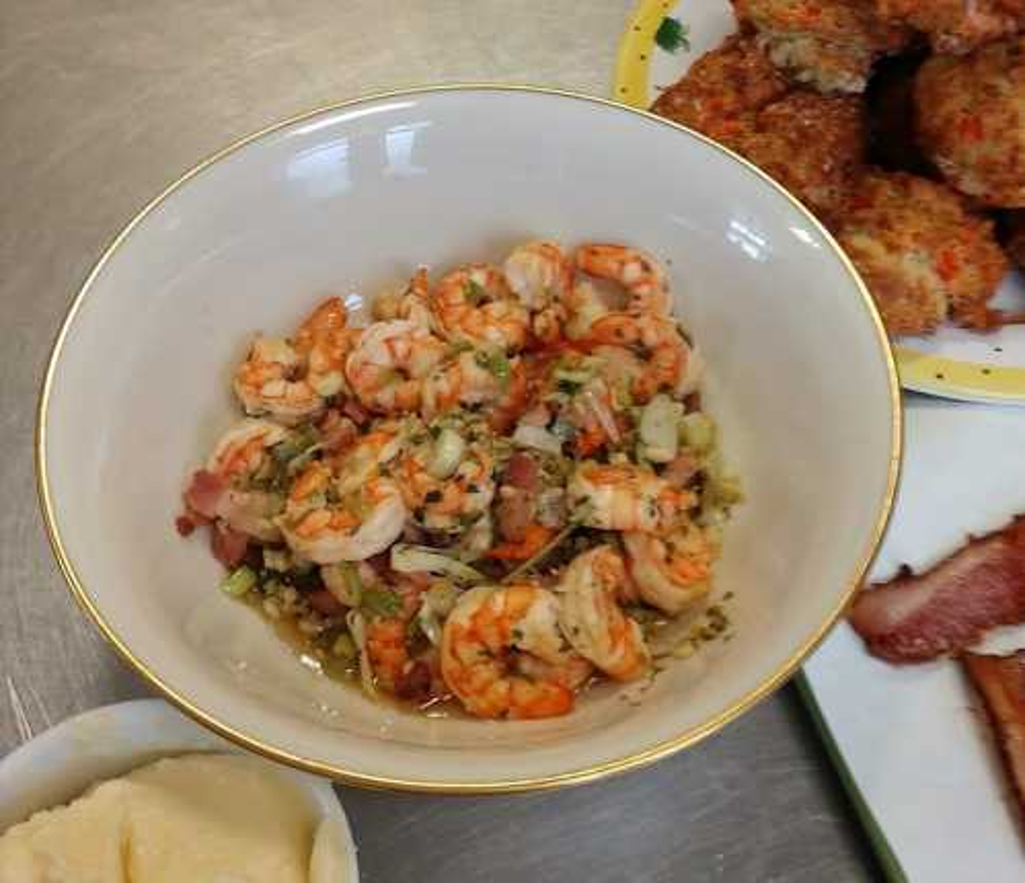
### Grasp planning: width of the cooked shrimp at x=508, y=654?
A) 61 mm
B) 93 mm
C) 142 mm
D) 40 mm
D

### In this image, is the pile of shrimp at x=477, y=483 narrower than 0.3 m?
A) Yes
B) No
A

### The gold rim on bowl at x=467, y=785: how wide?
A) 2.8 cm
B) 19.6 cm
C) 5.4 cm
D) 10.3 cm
B

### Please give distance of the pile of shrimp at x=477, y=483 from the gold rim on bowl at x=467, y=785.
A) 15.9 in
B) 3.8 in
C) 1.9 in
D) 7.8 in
B

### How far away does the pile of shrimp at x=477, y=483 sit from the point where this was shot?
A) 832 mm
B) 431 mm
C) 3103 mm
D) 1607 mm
B

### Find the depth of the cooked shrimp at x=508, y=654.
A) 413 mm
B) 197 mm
A

